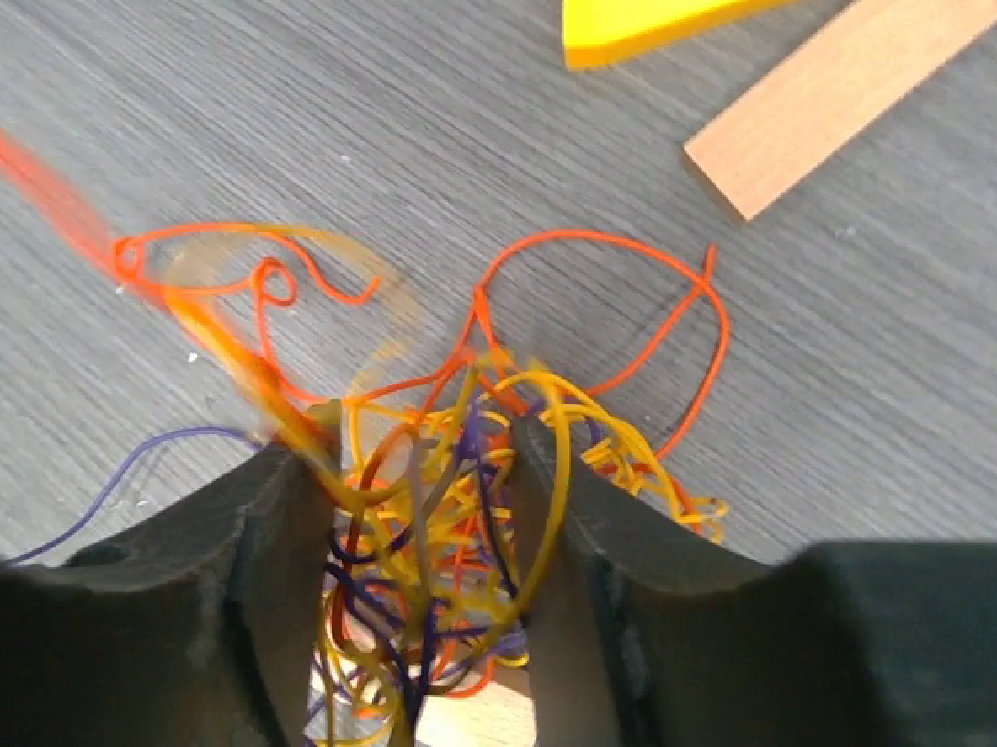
Q: In the direction the gripper is pointing, how far off is the wooden block at (x=842, y=78)?
A: 8.2 cm
B: 11.6 cm
A: A
Q: Follow the gripper's pointing line: does it get within 4 cm of the wooden block at (x=842, y=78)?
A: Yes
B: No
A: B
